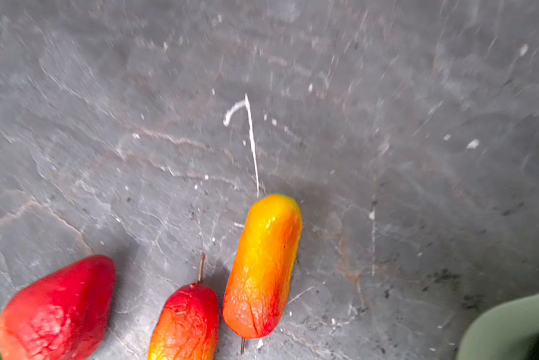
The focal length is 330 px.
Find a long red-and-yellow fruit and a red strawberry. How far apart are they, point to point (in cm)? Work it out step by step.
Long red-and-yellow fruit: pixel (267, 251), depth ≈ 18.0 cm
Red strawberry: pixel (54, 318), depth ≈ 18.4 cm
Gap in the image plane ≈ 12.6 cm
Depth gap = 18.4 - 18.0 = 0.4 cm
Straight-line distance = √(gap in the image plane² + depth gap²) = √(12.6² + 0.4²) = 12.6 cm
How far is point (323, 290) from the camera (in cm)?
20.8
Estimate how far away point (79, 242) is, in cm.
23.4
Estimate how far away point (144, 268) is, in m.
0.23
